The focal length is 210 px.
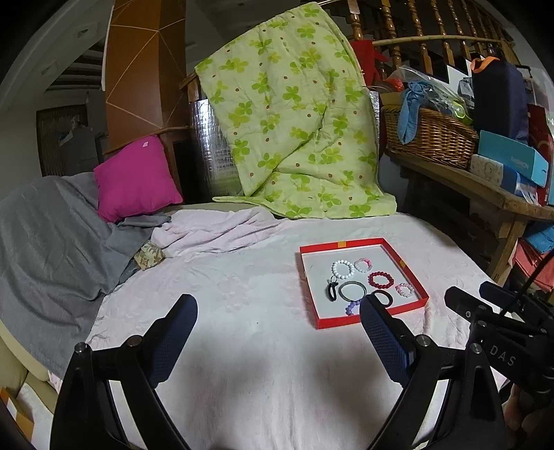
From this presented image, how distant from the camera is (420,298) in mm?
397

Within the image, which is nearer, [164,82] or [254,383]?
[254,383]

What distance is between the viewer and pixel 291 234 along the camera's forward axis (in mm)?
735

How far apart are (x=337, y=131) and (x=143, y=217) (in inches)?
38.85

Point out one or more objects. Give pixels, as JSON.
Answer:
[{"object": "grey sheet", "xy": [45, 242]}, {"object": "wooden stair railing", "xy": [426, 31]}]

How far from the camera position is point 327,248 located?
59.9 centimetres

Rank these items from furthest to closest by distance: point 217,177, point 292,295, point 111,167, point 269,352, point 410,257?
1. point 217,177
2. point 111,167
3. point 410,257
4. point 292,295
5. point 269,352

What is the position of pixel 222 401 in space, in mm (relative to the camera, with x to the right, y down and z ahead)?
(-89, 268, 262)

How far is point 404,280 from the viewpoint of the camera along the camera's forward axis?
462 millimetres

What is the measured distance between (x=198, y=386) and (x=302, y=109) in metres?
1.085

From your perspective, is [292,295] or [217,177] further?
[217,177]

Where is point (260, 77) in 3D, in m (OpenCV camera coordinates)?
(-0.083, -0.807, 0.843)

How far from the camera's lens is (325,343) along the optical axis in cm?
35.3

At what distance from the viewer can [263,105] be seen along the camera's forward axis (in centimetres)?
89.2

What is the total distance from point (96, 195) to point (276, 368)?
0.978 meters

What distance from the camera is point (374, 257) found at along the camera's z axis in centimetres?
55.4

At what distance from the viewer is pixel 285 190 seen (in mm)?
976

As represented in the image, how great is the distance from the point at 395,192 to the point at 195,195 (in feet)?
3.887
